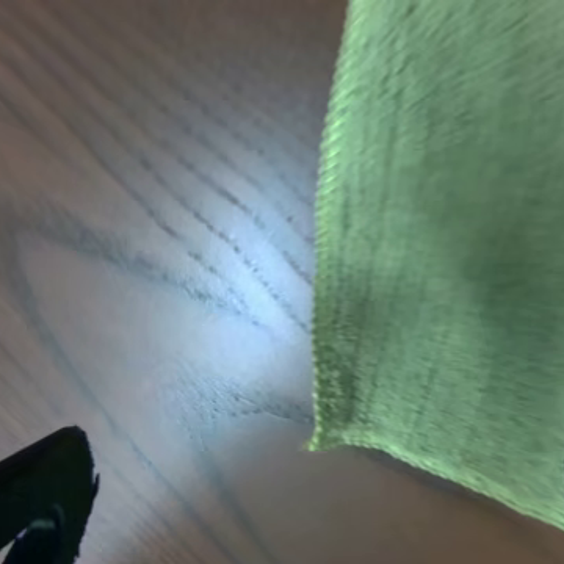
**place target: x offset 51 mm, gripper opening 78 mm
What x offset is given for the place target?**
51 mm

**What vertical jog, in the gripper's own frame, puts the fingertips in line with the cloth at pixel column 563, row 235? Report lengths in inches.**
1.2 up

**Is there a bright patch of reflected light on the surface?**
Yes, near the middle.

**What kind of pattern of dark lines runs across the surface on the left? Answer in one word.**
Woodgrain

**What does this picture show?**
A green cloth with a stitched edge lies on a shiny wood-grain surface, with part of a black gripper at the lower left.

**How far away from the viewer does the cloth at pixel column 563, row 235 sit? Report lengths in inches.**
4.8

